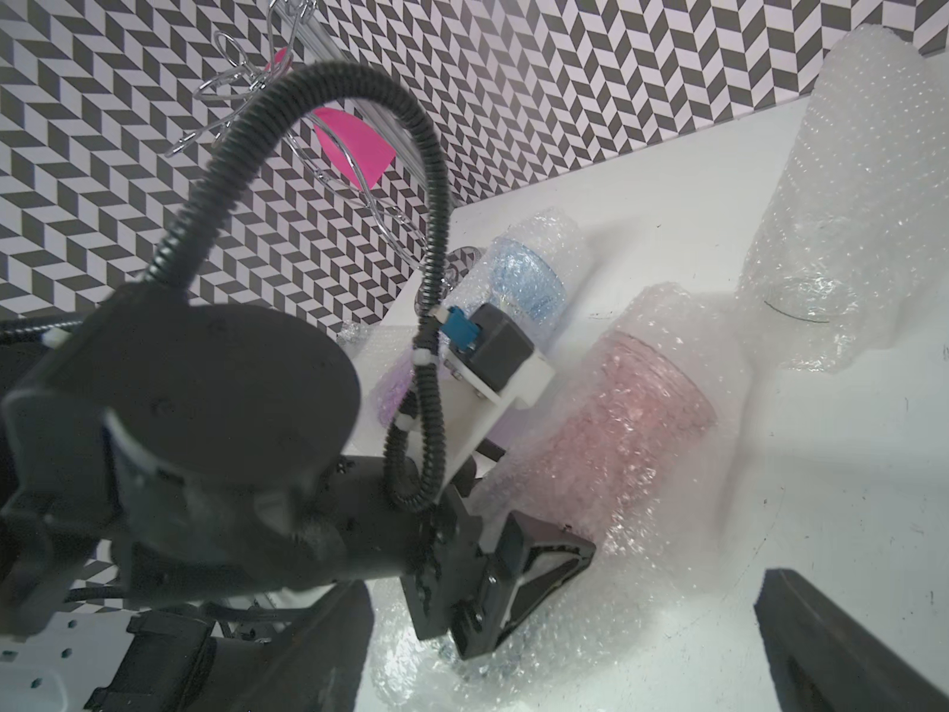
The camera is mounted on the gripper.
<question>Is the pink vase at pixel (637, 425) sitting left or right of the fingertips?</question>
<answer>Looks like right.</answer>
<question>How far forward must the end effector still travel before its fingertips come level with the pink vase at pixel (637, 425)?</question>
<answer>About 5.3 inches, forward only.</answer>
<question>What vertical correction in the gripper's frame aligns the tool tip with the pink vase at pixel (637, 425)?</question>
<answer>It's 1.9 inches down.</answer>
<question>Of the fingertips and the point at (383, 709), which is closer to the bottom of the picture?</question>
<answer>The point at (383, 709) is closer to the bottom edge than the fingertips.</answer>
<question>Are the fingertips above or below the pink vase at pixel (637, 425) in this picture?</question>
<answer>In the picture, the fingertips are below the pink vase at pixel (637, 425).</answer>
